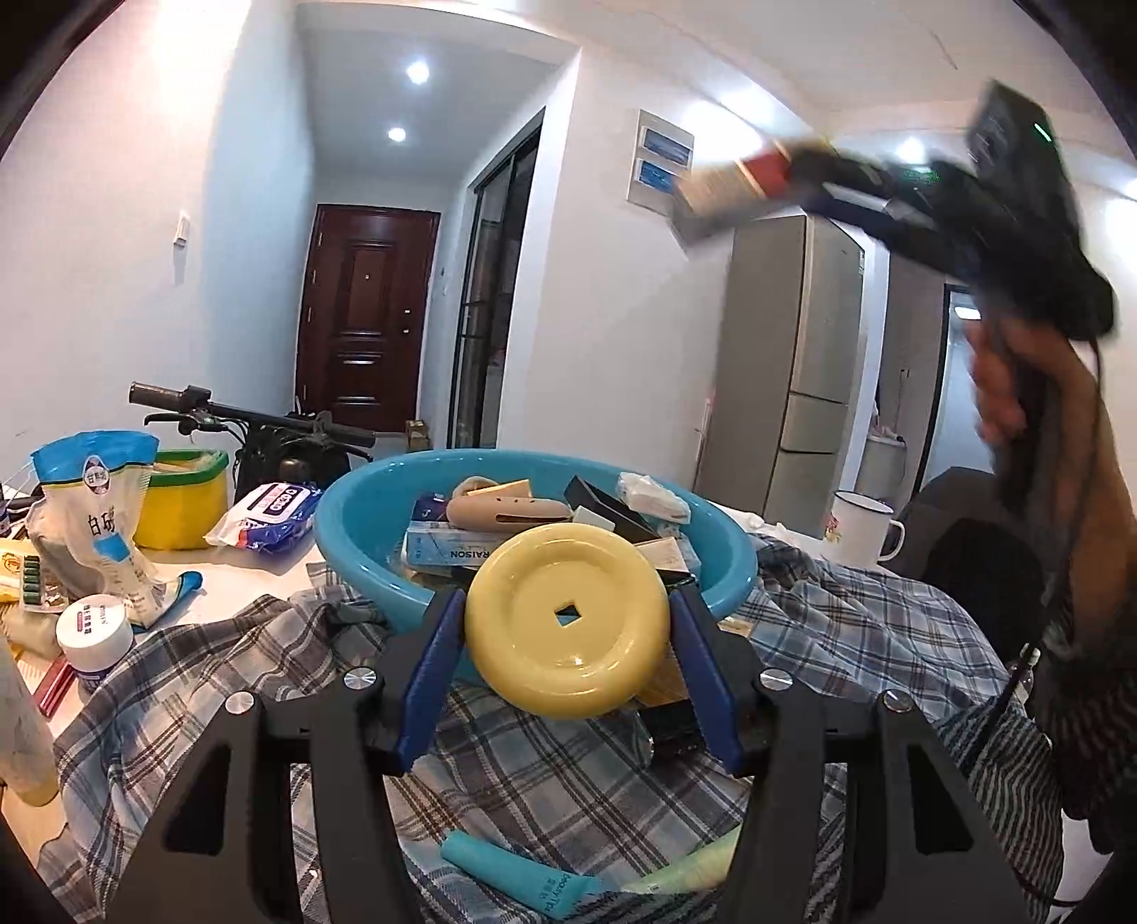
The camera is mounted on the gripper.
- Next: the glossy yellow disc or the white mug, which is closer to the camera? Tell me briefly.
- Closer: the glossy yellow disc
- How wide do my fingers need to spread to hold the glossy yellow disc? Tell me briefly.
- Looks like 54 mm.
